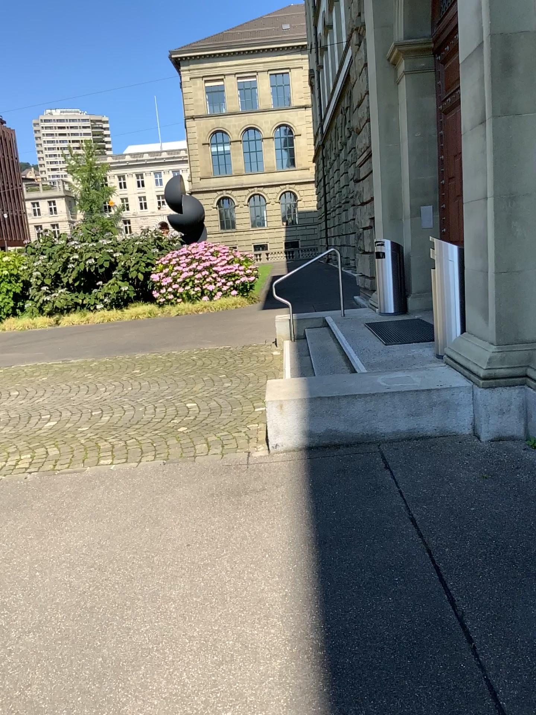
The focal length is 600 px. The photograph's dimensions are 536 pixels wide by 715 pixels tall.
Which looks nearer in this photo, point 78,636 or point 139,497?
point 78,636

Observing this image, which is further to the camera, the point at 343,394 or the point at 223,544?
the point at 343,394

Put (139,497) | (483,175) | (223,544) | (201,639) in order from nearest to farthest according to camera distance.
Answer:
(201,639), (223,544), (139,497), (483,175)

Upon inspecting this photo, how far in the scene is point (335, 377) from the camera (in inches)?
181

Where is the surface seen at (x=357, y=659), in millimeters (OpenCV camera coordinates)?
(335, 1143, 2201)

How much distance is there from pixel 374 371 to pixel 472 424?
924 mm

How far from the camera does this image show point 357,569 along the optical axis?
2768 mm

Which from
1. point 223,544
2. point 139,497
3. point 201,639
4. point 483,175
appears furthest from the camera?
point 483,175

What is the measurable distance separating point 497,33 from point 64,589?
428cm

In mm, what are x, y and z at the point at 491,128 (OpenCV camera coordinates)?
(1515, -1492, 4020)

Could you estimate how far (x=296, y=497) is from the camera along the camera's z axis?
3.60m

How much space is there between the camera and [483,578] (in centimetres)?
260

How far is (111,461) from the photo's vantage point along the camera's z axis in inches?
188

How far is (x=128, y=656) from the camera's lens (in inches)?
92.4

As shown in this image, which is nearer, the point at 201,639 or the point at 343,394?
the point at 201,639

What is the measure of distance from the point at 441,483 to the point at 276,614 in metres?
1.47

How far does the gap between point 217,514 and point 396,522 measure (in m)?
1.03

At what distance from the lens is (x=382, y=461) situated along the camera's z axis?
13.1 feet

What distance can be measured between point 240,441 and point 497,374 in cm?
206

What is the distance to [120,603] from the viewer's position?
2703mm

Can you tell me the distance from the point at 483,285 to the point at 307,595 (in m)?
2.66

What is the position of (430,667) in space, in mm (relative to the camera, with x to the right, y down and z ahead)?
(581, 1132, 2123)

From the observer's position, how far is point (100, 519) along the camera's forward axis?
140 inches
